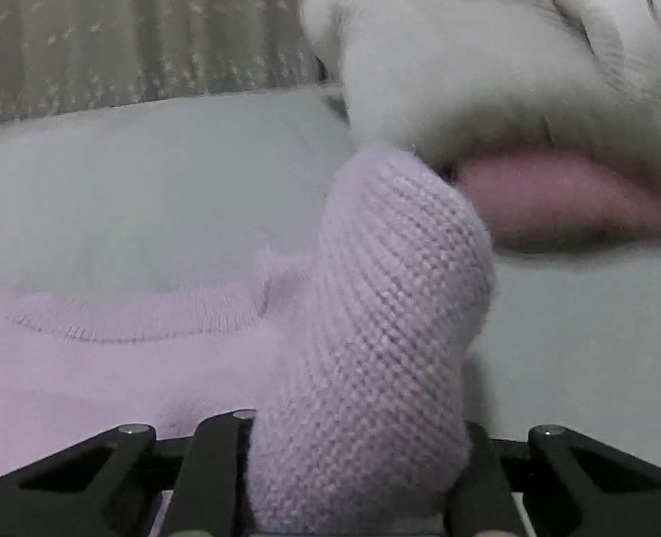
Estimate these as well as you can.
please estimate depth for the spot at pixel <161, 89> 2.237 meters
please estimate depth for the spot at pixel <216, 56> 2.192 meters
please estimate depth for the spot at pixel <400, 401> 0.073 meters
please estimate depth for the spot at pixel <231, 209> 0.512 meters
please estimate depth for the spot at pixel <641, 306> 0.309 meters
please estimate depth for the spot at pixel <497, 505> 0.065 meters
